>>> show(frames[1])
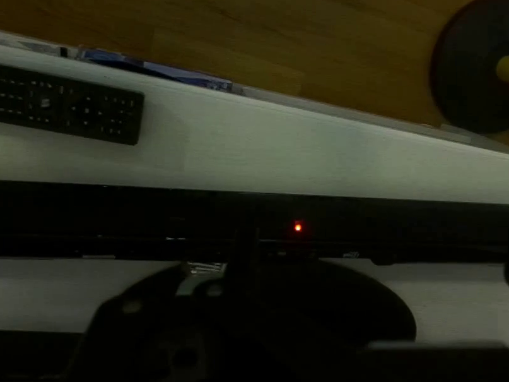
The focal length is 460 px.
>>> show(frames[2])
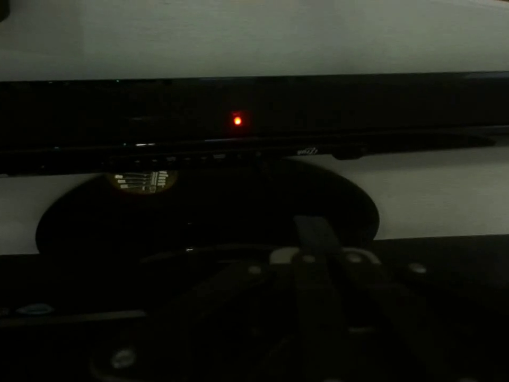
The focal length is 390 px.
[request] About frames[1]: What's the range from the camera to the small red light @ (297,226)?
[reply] The small red light @ (297,226) lies at roughly 47.9 cm from the camera.
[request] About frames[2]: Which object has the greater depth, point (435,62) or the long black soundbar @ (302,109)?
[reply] Of point (435,62) and the long black soundbar @ (302,109), the one farther from the camera is point (435,62).
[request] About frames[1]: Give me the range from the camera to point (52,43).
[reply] Point (52,43) appears at a camera distance of 96.0 cm.
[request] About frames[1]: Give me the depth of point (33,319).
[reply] From where the picture was taken, point (33,319) is about 56.8 cm away.
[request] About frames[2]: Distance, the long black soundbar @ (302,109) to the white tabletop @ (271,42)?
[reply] The direct distance between the long black soundbar @ (302,109) and the white tabletop @ (271,42) works out to 7.4 cm.
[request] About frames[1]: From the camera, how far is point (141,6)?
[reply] The distance from the camera to point (141,6) is 106.2 cm.
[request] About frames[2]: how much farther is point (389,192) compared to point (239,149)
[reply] The additional distance from the camera to point (389,192), beyond point (239,149), is 17.3 cm.
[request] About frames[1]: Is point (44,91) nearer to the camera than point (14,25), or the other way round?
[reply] Looking at point (14,25) and point (44,91), what sits nearer the lens is point (44,91).
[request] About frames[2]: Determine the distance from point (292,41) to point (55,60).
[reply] The distance separating point (292,41) and point (55,60) is roughly 20.5 cm.
